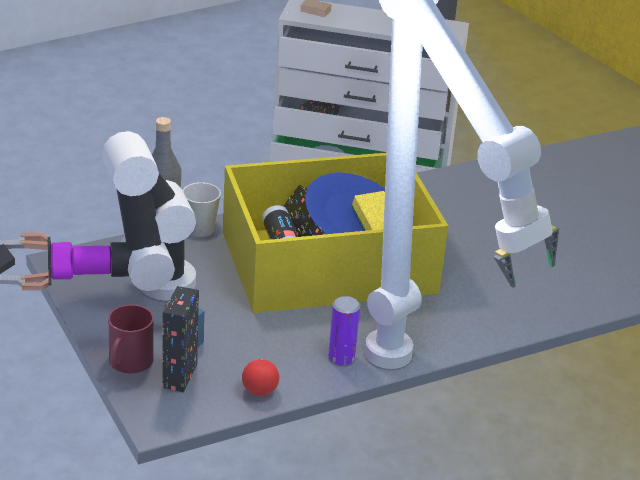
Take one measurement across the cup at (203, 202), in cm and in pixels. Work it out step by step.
Real span ≈ 11.8 cm
Edges: (199, 182), (210, 234)
Span in the image = √((210 − 199)² + (234 − 182)²) = 53 px
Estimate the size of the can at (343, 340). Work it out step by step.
Real span ≈ 14.0 cm
Edges: (341, 365), (347, 296)
Span in the image = √((347 − 341)² + (365 − 296)²) = 69 px
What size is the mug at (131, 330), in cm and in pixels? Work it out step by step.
Real span ≈ 12.8 cm
Edges: (131, 305), (131, 372)
Span in the image = 372 − 305 = 67 px
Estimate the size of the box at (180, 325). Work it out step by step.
Real span ≈ 19.8 cm
Edges: (179, 391), (181, 287)
Span in the image = √((181 − 179)² + (391 − 287)²) = 104 px
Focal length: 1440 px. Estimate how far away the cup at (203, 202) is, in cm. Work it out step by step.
Distance from the camera = focal length × real span ÷ span in the image = 1440 × 11.8 ÷ 53 = 320.6 cm
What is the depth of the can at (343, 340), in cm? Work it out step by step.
Distance from the camera = focal length × real span ÷ span in the image = 1440 × 14.0 ÷ 69 = 292.2 cm
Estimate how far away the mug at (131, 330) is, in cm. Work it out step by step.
Distance from the camera = focal length × real span ÷ span in the image = 1440 × 12.8 ÷ 67 = 275.1 cm
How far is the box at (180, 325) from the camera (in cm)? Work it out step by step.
Distance from the camera = focal length × real span ÷ span in the image = 1440 × 19.8 ÷ 104 = 274.2 cm
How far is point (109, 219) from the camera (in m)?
4.686
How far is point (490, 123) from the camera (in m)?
2.348
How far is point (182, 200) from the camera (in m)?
2.852
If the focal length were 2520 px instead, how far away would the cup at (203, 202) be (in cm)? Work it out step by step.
Distance from the camera = focal length × real span ÷ span in the image = 2520 × 11.8 ÷ 53 = 561.1 cm
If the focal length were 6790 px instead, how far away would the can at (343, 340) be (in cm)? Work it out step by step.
Distance from the camera = focal length × real span ÷ span in the image = 6790 × 14.0 ÷ 69 = 1377.7 cm
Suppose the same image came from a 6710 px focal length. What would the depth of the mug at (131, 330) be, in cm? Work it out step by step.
Distance from the camera = focal length × real span ÷ span in the image = 6710 × 12.8 ÷ 67 = 1281.9 cm
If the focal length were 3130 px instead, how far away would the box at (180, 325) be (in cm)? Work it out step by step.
Distance from the camera = focal length × real span ÷ span in the image = 3130 × 19.8 ÷ 104 = 595.9 cm
